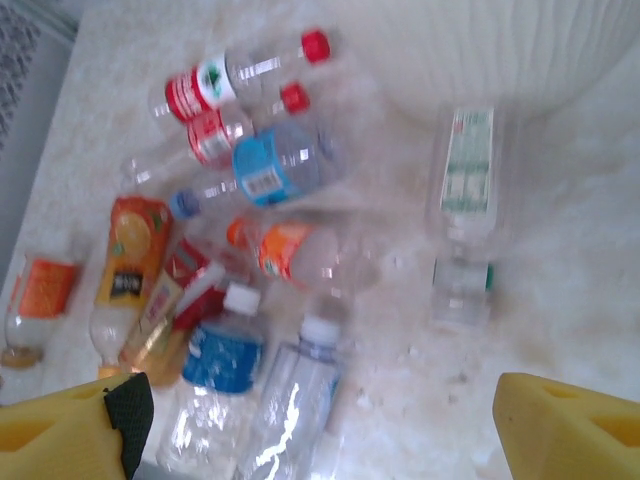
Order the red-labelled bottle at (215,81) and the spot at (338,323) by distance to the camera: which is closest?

The spot at (338,323) is nearer the lens.

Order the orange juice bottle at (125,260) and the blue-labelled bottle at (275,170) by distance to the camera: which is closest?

The blue-labelled bottle is nearer the lens.

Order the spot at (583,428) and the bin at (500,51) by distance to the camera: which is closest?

The spot at (583,428) is nearer the lens.

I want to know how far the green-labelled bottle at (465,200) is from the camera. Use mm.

That's 258 millimetres.

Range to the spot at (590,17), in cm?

Roughly 21.4 centimetres.

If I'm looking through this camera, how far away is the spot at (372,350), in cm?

32.4 centimetres.

